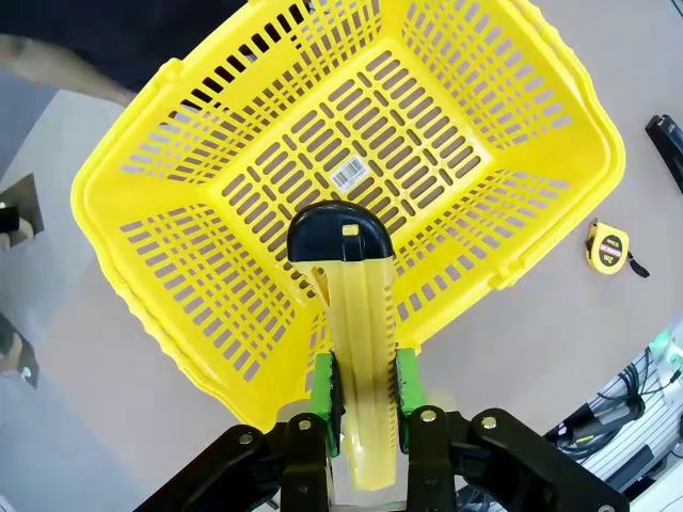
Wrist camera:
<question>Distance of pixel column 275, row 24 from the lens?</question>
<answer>247 mm.</answer>
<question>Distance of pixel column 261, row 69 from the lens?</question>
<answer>293 mm.</answer>
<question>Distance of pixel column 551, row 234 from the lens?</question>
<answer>235 mm.</answer>
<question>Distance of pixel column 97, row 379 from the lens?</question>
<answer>503 mm.</answer>
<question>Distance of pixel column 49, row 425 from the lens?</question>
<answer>1650 mm.</answer>
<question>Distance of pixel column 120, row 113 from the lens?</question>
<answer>1246 mm.</answer>
